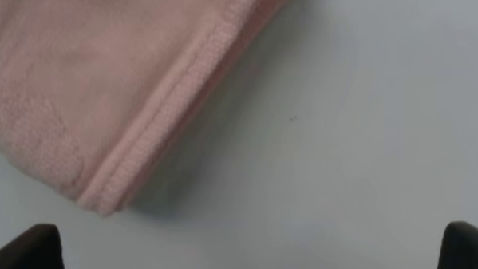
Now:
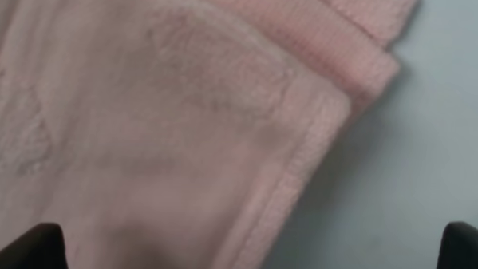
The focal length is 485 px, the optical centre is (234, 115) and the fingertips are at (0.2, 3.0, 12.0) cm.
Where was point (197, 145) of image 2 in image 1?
out of view
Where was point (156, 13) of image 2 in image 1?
out of view
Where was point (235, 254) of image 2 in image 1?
[172, 87]
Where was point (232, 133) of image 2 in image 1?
out of view
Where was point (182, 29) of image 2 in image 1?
out of view
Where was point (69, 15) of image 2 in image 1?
out of view
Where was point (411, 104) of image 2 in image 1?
[333, 1]
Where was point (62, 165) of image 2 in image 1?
out of view
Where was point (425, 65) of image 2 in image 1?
out of view
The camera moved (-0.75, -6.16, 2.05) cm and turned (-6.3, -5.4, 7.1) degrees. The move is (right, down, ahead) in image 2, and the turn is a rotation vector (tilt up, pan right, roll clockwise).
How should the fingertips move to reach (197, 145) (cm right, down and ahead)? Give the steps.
In image 1: out of view, so can't triangulate
Depth by eye ~ 12.8 cm
Right of the camera = (x - centre x) * depth / focal length = (197 - 234) * 12.8 / 485 = -1.0 cm
Down from the camera = (y - centre y) * depth / focal length = (145 - 115) * 12.8 / 485 = 0.8 cm
Offset = (right, down, depth) - fingertips = (-1.0, 0.8, 12.8) - (0.2, 3.0, 12.0) = (-1.2, -2.2, 0.8) cm
If I closed now, would that point be between the fingertips? no
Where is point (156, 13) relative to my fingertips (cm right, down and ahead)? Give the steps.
In image 1: out of view, so can't triangulate
Depth by eye ~ 11.7 cm
Right of the camera = (x - centre x) * depth / focal length = (156 - 234) * 11.7 / 485 = -1.9 cm
Down from the camera = (y - centre y) * depth / focal length = (13 - 115) * 11.7 / 485 = -2.5 cm
Offset = (right, down, depth) - fingertips = (-1.9, -2.5, 11.7) - (0.2, 3.0, 12.0) = (-2.1, -5.5, -0.3) cm
If I closed now, would that point be between the fingertips? no
